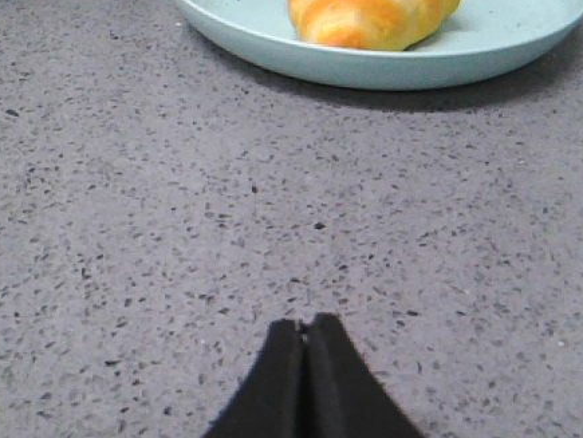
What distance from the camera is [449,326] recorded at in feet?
0.580

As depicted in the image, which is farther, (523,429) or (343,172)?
(343,172)

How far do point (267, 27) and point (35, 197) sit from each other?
145mm

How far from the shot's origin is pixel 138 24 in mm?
314

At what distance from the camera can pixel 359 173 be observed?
227 mm

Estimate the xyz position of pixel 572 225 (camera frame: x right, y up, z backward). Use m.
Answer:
(0.090, -0.002, -0.209)

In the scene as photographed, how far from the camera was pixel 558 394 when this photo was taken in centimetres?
16.1

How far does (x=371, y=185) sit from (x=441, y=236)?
0.032m

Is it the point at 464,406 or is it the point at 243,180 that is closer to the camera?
the point at 464,406

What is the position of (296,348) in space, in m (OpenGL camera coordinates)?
(0.001, -0.020, -0.100)

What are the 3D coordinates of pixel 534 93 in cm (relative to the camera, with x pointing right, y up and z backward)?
(10.2, 5.3, -27.3)

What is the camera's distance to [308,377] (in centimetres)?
9.3

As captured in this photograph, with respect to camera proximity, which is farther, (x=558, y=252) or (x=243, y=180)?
(x=243, y=180)

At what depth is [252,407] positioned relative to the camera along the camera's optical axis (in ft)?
0.278

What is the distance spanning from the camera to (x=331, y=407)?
0.278ft

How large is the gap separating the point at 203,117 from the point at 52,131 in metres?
0.054

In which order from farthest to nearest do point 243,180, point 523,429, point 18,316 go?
point 243,180 > point 18,316 > point 523,429

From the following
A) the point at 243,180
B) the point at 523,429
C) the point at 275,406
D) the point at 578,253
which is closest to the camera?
the point at 275,406

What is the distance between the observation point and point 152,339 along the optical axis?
0.171 metres

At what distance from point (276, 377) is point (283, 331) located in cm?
1.5

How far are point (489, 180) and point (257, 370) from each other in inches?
6.09

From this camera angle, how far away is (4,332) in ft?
0.564

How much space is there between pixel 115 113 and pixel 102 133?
1.4 cm
